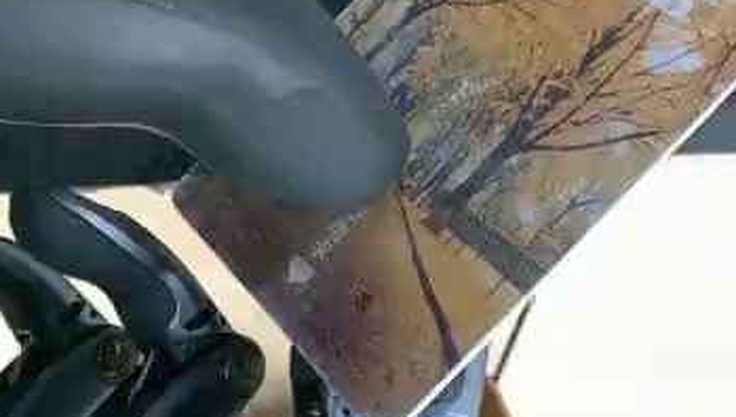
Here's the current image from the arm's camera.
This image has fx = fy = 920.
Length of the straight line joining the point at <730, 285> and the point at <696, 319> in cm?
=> 7.5
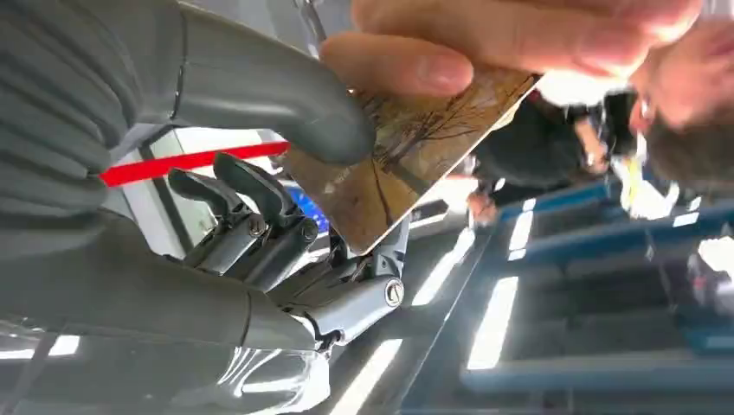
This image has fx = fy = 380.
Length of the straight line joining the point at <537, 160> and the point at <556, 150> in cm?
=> 10.1
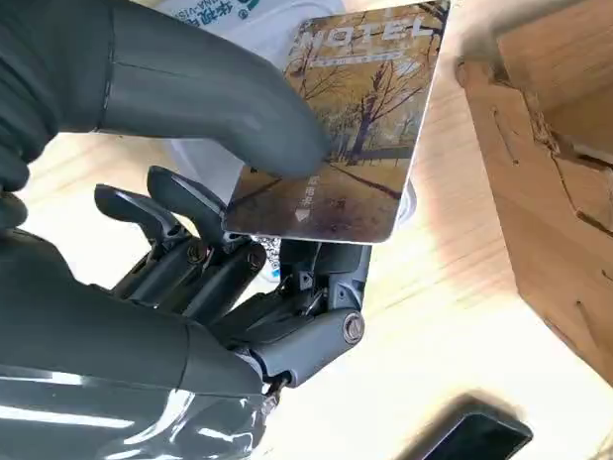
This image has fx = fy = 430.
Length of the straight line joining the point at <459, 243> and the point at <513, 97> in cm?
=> 10.2
